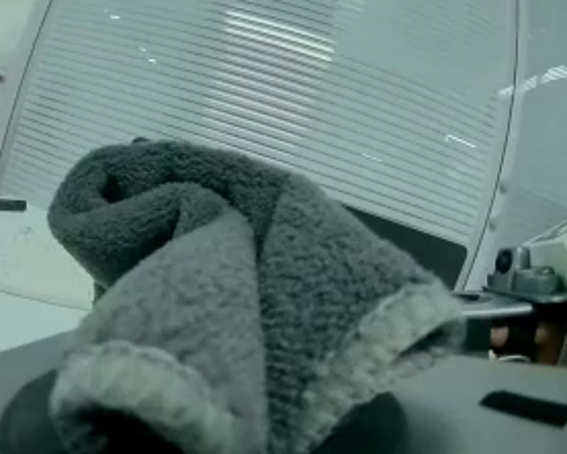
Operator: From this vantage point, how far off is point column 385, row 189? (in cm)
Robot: 73.1 centimetres
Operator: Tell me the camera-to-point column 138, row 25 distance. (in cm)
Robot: 57.6 centimetres
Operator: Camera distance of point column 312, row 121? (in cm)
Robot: 68.0 centimetres
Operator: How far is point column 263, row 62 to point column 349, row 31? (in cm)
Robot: 22.3 centimetres
